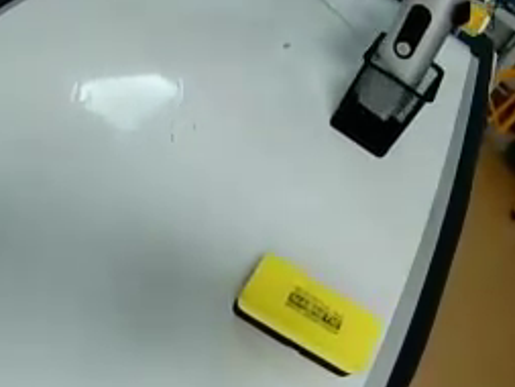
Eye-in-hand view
Give me the longest visible dimension of the yellow eraser @ [294, 306].
(1) 0.21 m (2) 0.11 m
(2) 0.11 m

